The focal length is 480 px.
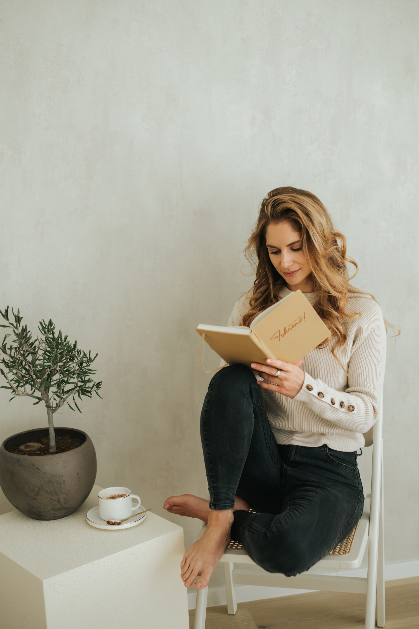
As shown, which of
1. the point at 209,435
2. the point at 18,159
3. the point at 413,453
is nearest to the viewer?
the point at 209,435

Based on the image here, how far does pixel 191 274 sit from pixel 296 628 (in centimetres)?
113

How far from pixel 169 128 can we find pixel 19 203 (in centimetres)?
51

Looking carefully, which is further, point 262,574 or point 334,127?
point 334,127

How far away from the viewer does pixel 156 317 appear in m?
1.51

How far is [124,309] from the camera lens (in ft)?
4.90

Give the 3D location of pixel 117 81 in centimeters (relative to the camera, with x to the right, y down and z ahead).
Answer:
(-28, -70, 144)

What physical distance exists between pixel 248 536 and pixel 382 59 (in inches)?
59.4

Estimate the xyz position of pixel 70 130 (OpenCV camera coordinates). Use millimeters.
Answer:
(-416, -549, 1424)

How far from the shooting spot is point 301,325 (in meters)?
1.08

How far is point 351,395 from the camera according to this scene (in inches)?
46.2

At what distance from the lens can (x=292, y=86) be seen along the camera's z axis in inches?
60.5

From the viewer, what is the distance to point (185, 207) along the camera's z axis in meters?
1.51

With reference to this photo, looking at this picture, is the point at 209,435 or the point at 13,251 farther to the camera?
the point at 13,251

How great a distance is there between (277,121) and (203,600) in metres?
1.38

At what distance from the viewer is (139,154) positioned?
57.7 inches

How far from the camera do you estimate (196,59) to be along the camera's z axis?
1.48 metres

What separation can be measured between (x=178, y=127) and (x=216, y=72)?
0.69 ft

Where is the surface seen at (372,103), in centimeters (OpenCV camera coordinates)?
(54, -70, 158)

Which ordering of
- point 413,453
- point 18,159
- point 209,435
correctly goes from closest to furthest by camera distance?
point 209,435 < point 18,159 < point 413,453

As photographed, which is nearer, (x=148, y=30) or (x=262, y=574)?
(x=262, y=574)

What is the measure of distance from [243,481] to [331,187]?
0.98m

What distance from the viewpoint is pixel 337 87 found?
5.11 feet
